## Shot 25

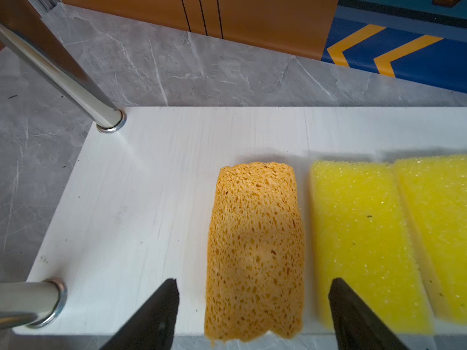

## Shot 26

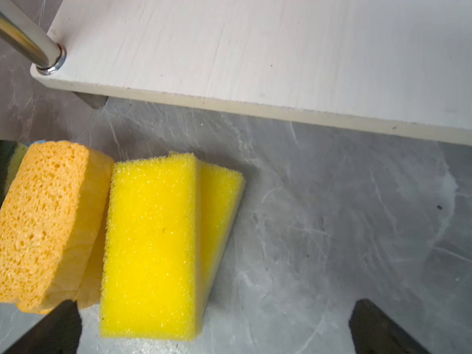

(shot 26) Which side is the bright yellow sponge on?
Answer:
left
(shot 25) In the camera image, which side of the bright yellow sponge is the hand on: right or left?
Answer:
left
